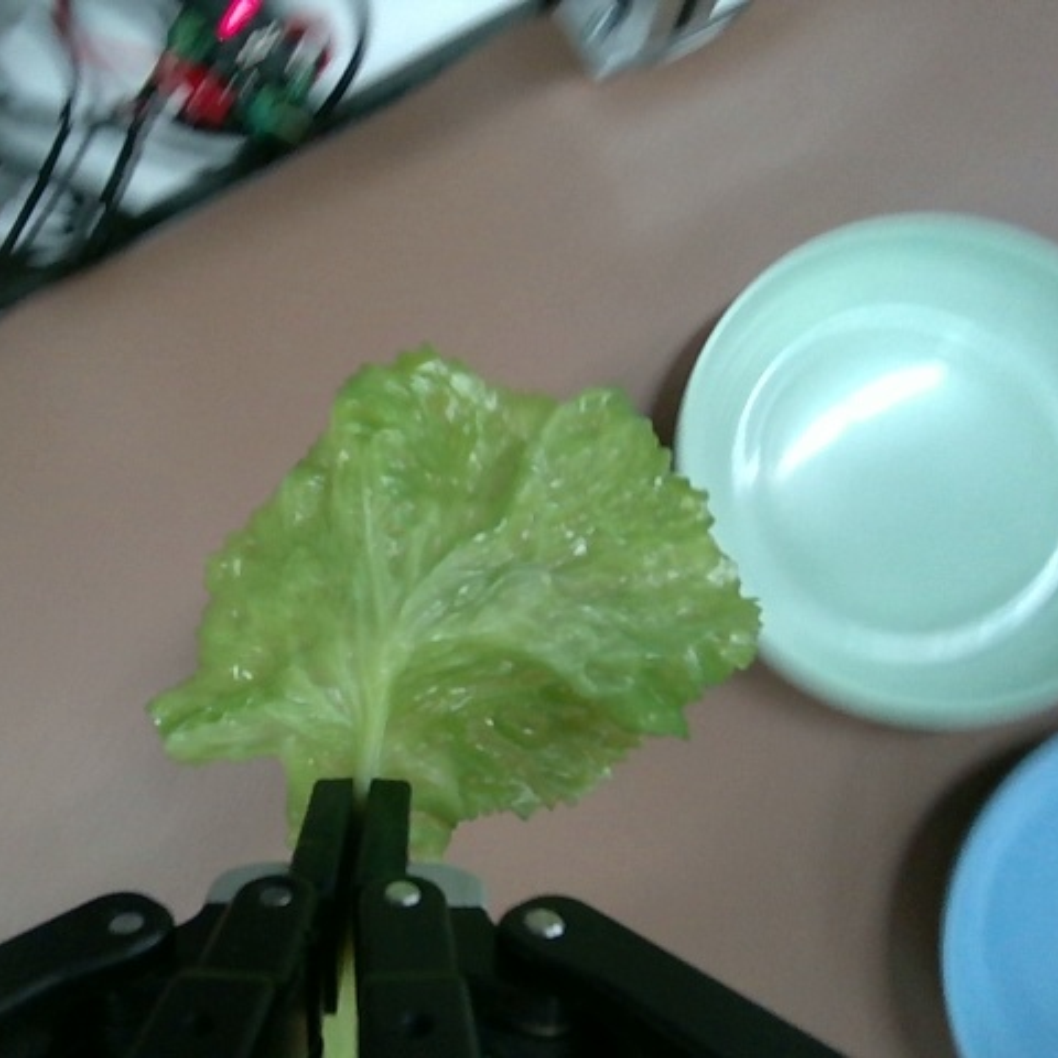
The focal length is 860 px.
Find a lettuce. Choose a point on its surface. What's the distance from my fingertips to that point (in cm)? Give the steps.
Where the fingertips would meet: at (358, 861), depth ≈ 16.4 cm
Lettuce: at (468, 600), depth ≈ 16.4 cm
Forward = object depth − fingertip depth = 16.4 − 16.4 = 0.0 cm
Right of the fingertips ≈ 2.1 cm
Down from the fingertips ≈ -5.0 cm
Straight-line distance = √(forward² + right² + down²) = √(0.0² + 2.1² + (-5.0)²) = 5.4 cm
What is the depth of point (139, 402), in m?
0.375
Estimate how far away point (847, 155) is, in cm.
36.9
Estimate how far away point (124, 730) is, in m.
0.362
